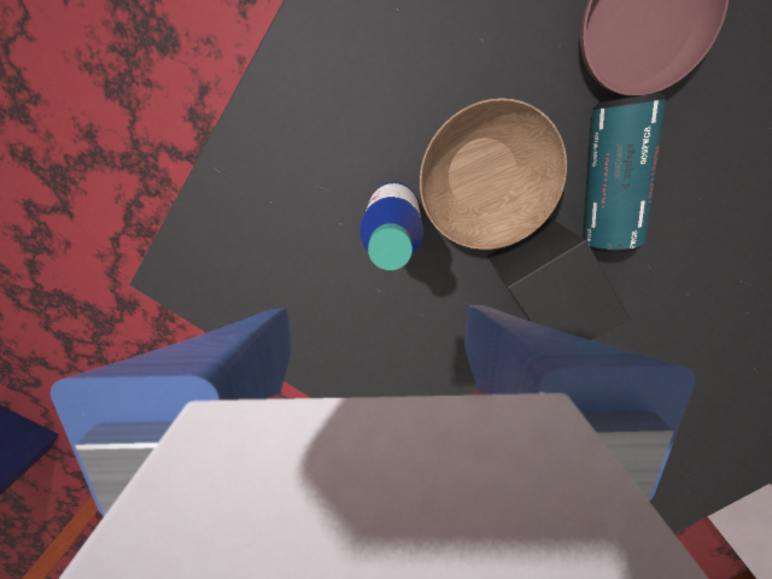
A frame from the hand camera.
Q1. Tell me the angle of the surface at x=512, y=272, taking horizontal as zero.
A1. about 90°

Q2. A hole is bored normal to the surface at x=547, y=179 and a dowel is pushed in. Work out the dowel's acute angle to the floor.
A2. about 33°

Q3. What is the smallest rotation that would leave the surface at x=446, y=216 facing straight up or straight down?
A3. about 54°

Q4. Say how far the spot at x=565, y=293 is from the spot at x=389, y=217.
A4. about 0.179 m

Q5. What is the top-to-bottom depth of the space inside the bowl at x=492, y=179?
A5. about 0.044 m

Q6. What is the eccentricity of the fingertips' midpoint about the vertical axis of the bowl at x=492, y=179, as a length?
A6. about 0.092 m

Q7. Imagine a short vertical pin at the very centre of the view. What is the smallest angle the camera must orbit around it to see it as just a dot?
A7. about 24°

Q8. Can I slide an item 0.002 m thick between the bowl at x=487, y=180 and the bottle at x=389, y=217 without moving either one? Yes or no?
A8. yes

